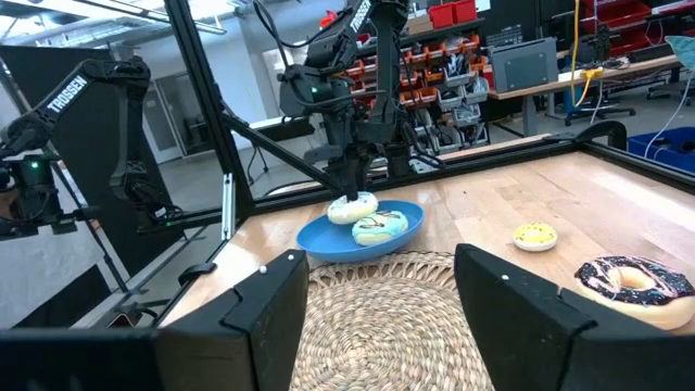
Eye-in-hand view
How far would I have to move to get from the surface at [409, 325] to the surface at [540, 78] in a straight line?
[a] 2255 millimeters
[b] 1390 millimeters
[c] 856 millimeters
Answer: a
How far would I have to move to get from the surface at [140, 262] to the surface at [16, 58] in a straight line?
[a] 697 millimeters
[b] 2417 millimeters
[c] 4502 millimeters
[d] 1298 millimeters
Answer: d
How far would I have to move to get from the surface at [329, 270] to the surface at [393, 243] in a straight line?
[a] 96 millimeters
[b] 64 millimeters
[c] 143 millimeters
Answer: a
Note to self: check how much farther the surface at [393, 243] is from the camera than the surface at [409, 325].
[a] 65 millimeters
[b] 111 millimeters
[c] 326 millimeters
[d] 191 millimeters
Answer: b
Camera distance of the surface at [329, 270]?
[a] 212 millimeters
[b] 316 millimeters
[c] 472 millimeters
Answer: c
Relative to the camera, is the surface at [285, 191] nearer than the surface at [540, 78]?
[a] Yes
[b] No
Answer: a
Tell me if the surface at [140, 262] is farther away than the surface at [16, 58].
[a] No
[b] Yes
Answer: b
